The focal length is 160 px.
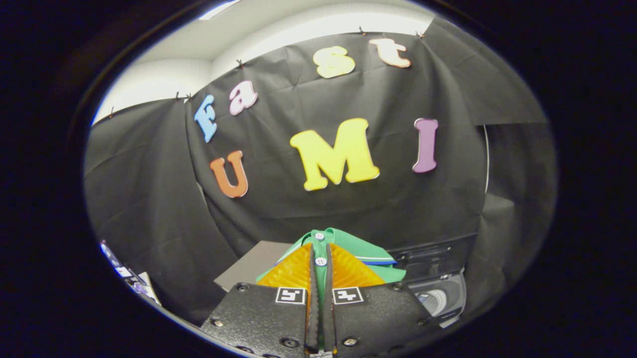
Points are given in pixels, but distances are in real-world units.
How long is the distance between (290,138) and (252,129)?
0.769 ft

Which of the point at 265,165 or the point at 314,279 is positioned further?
the point at 265,165

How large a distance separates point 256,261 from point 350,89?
869 mm

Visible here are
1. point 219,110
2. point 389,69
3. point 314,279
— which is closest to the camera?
point 314,279

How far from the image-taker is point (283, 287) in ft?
0.21

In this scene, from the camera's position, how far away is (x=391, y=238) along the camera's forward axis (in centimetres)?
79.2

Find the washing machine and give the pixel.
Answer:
(438, 293)

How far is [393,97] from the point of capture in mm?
583

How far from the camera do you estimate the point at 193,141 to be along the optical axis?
0.81 meters

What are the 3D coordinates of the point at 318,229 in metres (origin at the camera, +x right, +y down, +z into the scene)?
(-0.023, 0.307, 0.844)

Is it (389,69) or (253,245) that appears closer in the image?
(389,69)

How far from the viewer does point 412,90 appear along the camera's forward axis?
0.55m

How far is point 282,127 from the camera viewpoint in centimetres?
71.5

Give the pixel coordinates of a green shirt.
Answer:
(361,249)

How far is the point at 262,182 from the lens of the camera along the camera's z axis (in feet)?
2.69

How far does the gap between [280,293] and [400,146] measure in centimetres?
73.8

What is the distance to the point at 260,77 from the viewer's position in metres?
0.64

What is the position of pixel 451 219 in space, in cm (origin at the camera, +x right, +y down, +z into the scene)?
(73.0, 25.3, 65.9)

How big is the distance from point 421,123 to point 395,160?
247 millimetres
